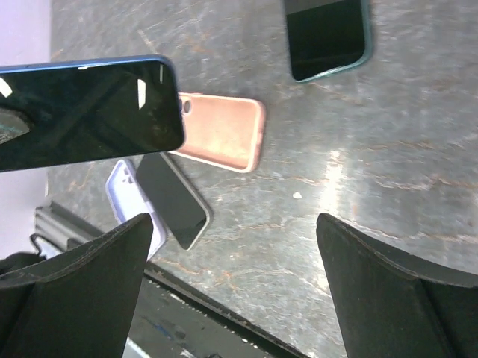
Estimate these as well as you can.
1. The teal-edged black phone at (328, 33): left or right of the hand?
It's right for the teal-edged black phone at (328, 33).
2. How far forward until the jaws are level with the teal-edged black phone at (328, 33)? Roughly is fine.
Around 17 cm to go.
